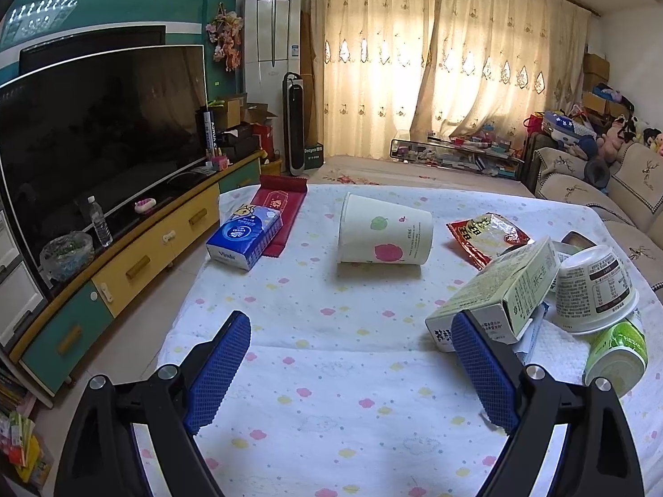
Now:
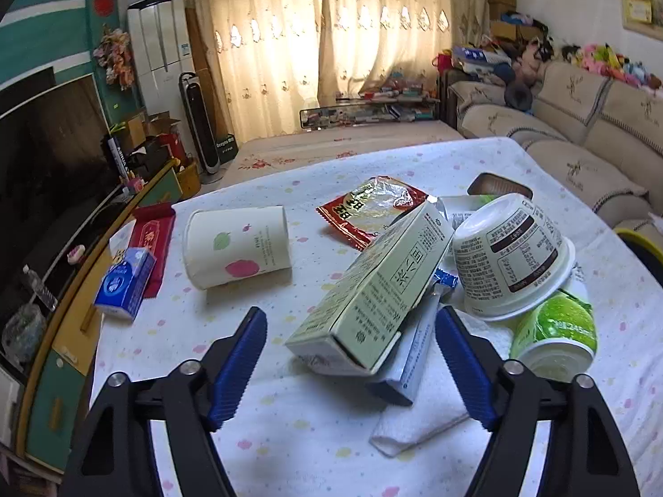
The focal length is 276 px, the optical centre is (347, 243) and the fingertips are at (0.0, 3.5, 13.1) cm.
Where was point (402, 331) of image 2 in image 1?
[531, 319]
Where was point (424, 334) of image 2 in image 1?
[537, 331]
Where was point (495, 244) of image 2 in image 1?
[593, 274]
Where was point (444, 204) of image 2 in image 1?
[553, 244]
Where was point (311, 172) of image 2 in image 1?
[438, 194]
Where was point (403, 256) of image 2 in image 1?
[537, 266]
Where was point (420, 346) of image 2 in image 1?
[534, 339]
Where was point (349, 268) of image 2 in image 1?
[477, 275]
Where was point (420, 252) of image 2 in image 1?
[545, 269]
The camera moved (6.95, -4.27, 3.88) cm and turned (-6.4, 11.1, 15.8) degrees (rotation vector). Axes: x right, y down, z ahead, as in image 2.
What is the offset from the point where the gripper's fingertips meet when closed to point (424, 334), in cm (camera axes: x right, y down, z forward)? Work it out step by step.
Same point in image 1: (537, 331)
Lens distortion: large, but it has little effect on this depth
Without the rotation = (537, 331) rotated by (6.4, -11.1, -15.8) degrees = (475, 250)
Disparity in y = 250 - 334 = -84 px
Pixels from centre = 250 - 243 = 7 px
Depth = (focal length * move down - pixels from centre * move ahead) / disparity = (276 * (-4.27) - 7 * 3.88) / (-84) = (-1178.52 - 27.16) / (-84) = -1205.68 / (-84) = 14.4 cm
Right of the camera ≈ 4.3 cm
Down from the camera ≈ 5.1 cm
From the fingertips = (right, down, depth) - fingertips = (4.3, 5.1, 14.4) - (0.0, 3.5, 13.1) = (4.3, 1.6, 1.3) cm
Is that point where the fingertips would close? no
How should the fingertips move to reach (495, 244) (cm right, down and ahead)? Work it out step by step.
Same point in image 1: (593, 274)
Lens distortion: too large to triangulate
Depth by eye ≈ 14.1 cm
Right of the camera ≈ 8.4 cm
Down from the camera ≈ 0.0 cm
From the fingertips = (right, down, depth) - fingertips = (8.4, 0.0, 14.1) - (0.0, 3.5, 13.1) = (8.4, -3.5, 1.0) cm
Is that point where the fingertips would close? no
